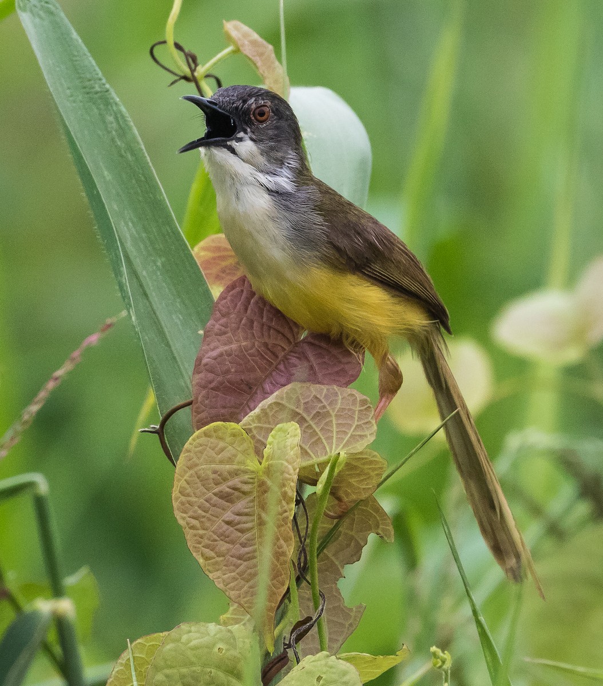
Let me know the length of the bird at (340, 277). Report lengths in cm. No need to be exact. 14 centimeters
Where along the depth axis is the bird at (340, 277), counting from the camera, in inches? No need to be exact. 11 inches
